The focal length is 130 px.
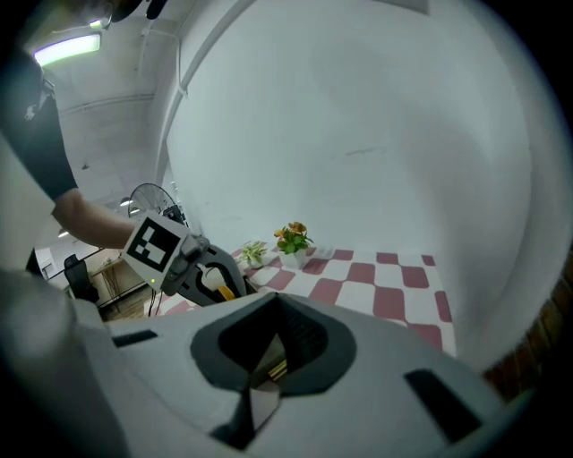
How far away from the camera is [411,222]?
287 mm

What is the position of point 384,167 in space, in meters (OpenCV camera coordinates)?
(0.259, -0.157, 0.290)

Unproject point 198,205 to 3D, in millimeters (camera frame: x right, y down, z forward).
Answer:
(-788, -204, 1097)

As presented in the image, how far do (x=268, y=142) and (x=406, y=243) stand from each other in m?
0.582

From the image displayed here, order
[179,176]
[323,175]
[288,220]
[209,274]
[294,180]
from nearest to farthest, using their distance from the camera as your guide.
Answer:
[209,274]
[323,175]
[294,180]
[288,220]
[179,176]

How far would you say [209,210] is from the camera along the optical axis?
0.980 meters

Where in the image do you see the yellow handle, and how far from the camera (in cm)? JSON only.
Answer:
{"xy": [227, 293], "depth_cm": 21.0}

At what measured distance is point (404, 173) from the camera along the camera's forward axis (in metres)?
0.265

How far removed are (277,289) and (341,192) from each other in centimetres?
33.3

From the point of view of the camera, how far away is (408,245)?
30.6 cm

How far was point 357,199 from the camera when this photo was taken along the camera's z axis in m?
0.363

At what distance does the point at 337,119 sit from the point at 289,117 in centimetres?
16.9

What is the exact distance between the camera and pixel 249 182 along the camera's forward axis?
605 mm

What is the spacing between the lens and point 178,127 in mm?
951

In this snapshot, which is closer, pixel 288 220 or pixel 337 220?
pixel 337 220

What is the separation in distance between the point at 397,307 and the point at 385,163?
0.336 m

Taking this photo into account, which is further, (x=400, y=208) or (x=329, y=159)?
(x=329, y=159)

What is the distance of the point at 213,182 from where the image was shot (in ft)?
2.643
